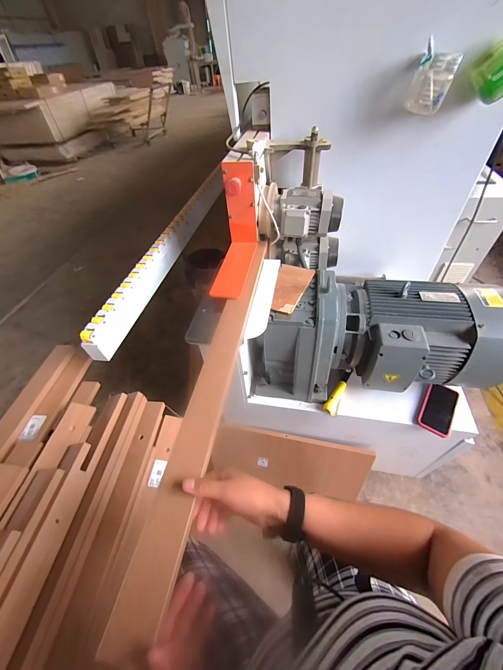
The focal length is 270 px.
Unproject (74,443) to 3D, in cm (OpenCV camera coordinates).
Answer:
(-41.5, 25.5, 62.9)

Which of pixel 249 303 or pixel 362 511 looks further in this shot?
pixel 249 303

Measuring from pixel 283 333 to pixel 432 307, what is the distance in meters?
0.359

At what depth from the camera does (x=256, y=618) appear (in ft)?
1.430

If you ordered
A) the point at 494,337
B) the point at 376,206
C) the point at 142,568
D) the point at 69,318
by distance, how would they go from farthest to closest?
the point at 69,318, the point at 376,206, the point at 494,337, the point at 142,568

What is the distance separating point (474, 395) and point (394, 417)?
936mm

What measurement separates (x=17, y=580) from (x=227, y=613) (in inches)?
13.81

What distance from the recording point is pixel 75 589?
0.475 meters

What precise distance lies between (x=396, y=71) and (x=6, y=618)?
53.93 inches

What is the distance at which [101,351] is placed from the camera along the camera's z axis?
27.43 inches

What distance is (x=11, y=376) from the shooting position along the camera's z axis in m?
1.652

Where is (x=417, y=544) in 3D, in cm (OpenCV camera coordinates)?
(20.3, 25.6, 32.8)

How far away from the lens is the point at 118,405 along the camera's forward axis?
68.6 centimetres

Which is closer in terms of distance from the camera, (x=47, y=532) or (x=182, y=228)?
(x=47, y=532)

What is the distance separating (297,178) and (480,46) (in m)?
0.490

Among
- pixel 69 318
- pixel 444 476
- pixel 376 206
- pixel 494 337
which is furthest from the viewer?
pixel 69 318

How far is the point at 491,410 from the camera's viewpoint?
53.53 inches

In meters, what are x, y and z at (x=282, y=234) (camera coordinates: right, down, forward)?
(0.090, -0.294, 0.788)

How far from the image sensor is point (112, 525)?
54.5 centimetres

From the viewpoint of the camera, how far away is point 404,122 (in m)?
0.784

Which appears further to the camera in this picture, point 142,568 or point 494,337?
point 494,337

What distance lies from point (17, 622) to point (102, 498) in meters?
0.186

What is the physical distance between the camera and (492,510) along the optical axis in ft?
3.484
